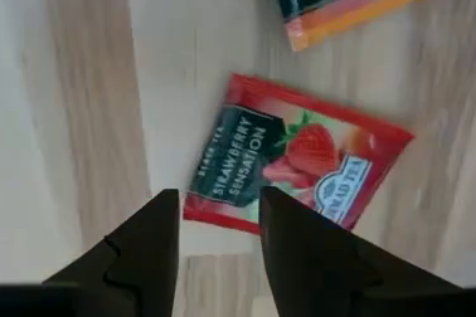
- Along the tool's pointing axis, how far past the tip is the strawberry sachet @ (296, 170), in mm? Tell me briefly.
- The gripper's remaining advance to be level with the strawberry sachet @ (296, 170) is 55 millimetres.
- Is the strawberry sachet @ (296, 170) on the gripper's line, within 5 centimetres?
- Yes
